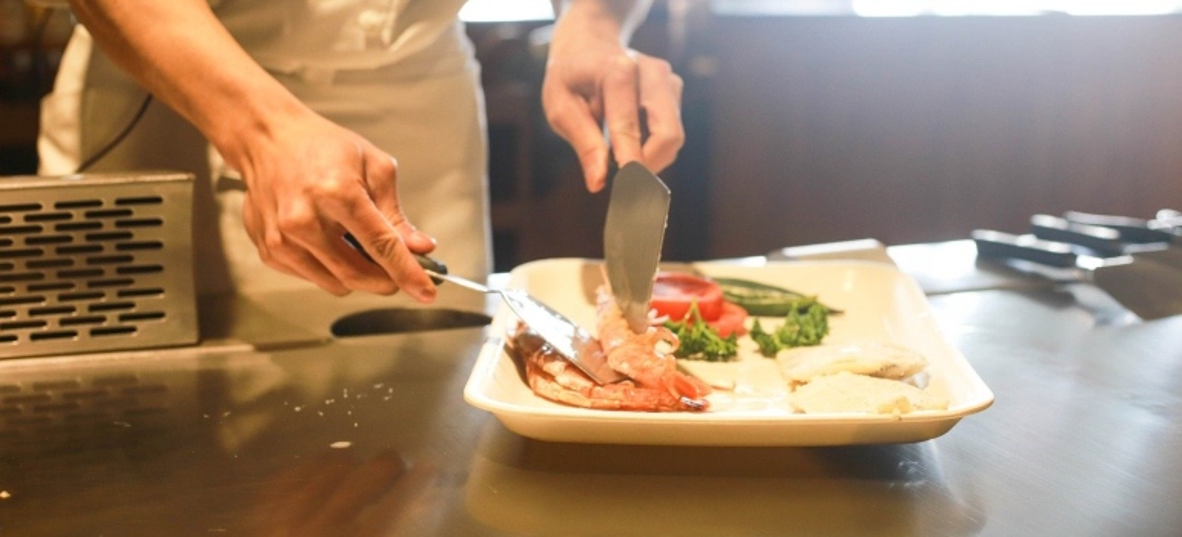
Query: Distance of the sliced tomato near <686, 295> from the lens?
Result: 110 cm
Query: What's the range from the camera to the shrimp near <581, 385>?
Result: 89 cm
Query: What is the maximum extent of the white rectangular plate near <754, 393>?
Result: 28 cm
Query: How far apart, point to point, are the metal utensil near <531, 316> and the green vegetable near <762, 296>?
Result: 24 cm
